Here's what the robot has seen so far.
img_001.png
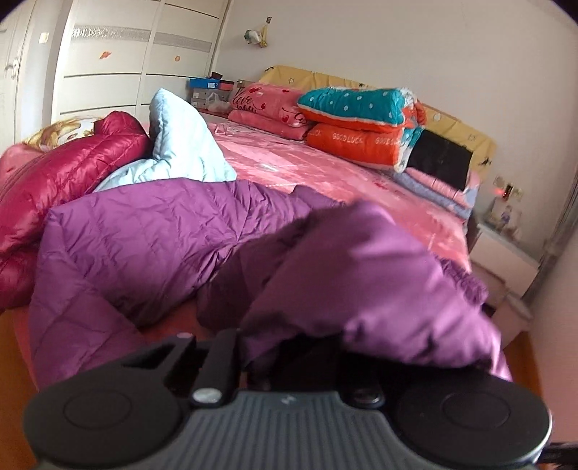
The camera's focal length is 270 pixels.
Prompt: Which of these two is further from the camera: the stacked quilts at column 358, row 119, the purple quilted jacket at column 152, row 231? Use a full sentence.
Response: Comparing how far the stacked quilts at column 358, row 119 and the purple quilted jacket at column 152, row 231 are from the camera, the farther is the stacked quilts.

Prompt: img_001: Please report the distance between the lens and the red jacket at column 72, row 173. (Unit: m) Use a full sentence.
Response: In camera coordinates, the red jacket at column 72, row 173 has a depth of 0.25 metres.

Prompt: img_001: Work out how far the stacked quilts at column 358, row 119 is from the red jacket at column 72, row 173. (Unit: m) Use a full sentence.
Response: The stacked quilts at column 358, row 119 and the red jacket at column 72, row 173 are 1.29 metres apart.

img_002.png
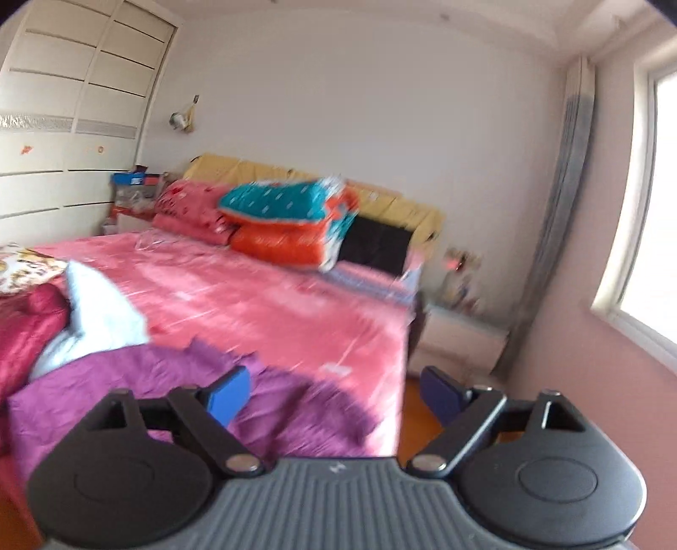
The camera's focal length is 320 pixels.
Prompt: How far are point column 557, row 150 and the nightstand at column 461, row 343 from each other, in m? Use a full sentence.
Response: Going straight from point column 557, row 150 to the nightstand at column 461, row 343 covers 1.42 metres.

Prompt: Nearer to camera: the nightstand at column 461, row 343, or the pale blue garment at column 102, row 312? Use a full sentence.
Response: Between the nightstand at column 461, row 343 and the pale blue garment at column 102, row 312, the one more in the foreground is the pale blue garment.

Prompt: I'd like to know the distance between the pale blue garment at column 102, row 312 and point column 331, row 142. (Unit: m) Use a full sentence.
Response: The actual distance between the pale blue garment at column 102, row 312 and point column 331, row 142 is close to 1.83 metres.

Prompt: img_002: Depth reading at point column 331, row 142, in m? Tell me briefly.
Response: The scene depth at point column 331, row 142 is 1.94 metres.

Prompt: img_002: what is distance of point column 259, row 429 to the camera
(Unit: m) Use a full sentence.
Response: Point column 259, row 429 lies at roughly 0.53 metres from the camera.

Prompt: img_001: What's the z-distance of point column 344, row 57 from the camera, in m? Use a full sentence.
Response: Point column 344, row 57 has a depth from the camera of 1.66 metres.

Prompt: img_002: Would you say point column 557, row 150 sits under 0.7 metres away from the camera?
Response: No.

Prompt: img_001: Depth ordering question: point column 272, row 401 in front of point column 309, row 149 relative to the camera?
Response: Yes.

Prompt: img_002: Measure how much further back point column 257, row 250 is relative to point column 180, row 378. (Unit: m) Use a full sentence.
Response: Point column 257, row 250 is more remote from the camera than point column 180, row 378 by 1.07 metres.

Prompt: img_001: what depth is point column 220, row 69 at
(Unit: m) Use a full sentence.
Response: Looking through the camera, point column 220, row 69 is about 2.25 metres away.

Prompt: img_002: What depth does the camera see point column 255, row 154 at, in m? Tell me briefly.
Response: Point column 255, row 154 sits 2.08 metres from the camera.

